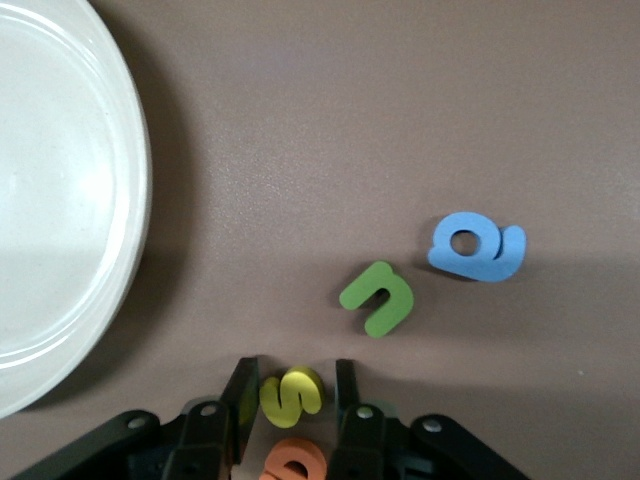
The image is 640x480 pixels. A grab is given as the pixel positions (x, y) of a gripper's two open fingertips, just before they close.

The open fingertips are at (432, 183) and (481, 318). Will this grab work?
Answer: Yes

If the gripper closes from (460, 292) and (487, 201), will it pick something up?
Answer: Yes

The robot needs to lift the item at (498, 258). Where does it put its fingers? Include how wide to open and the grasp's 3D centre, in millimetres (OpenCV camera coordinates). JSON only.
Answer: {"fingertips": [[454, 303], [491, 189]], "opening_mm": 46, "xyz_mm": [58, 2, 149]}

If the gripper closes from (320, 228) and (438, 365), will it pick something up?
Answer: Yes

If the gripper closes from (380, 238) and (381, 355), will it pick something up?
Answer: Yes

